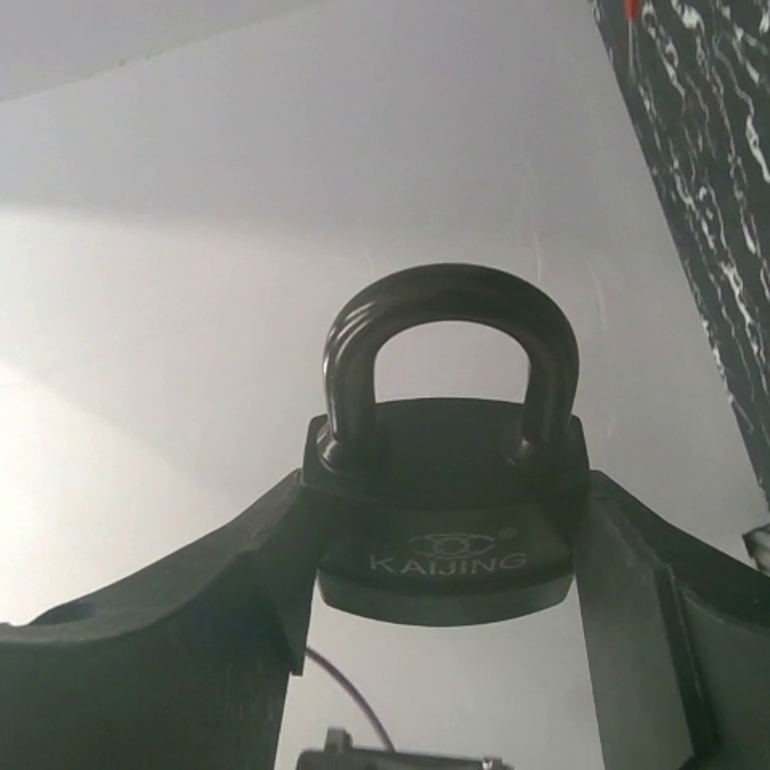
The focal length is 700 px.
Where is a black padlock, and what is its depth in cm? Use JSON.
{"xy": [446, 477], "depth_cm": 13.0}
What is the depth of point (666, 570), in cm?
8.8
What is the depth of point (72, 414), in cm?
77.3
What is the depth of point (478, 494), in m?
0.127
